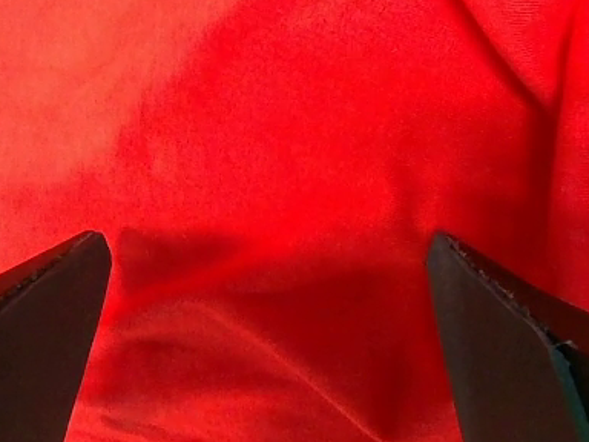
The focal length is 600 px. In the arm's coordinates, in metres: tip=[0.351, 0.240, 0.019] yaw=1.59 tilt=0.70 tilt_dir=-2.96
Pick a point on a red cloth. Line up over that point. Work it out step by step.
Red cloth: at (267, 43)
Spot straight below the gripper: (271, 244)
Gap right in the image ≈ 0.000 m
Gap up in the image ≈ 0.050 m
Image right, in the arm's axes = (cos(yaw), sin(yaw)) = (cos(1.59), sin(1.59)) = (-0.019, 1.000)
Image up, in the arm's axes = (-sin(yaw), cos(yaw)) = (-1.000, -0.019)
Move = gap right × image right + gap up × image up = 0.000 × (-0.019, 1.000) + 0.050 × (-1.000, -0.019) = (-0.050, -0.001) m
Goal = tip + move = (0.351, 0.240) + (-0.050, -0.001) = (0.301, 0.239) m
Length of the move = √((-0.050)² + (-0.001)²) = 0.050 m
Already lined up (within 0.02 m)? 0.050 ≥ 0.02, so no
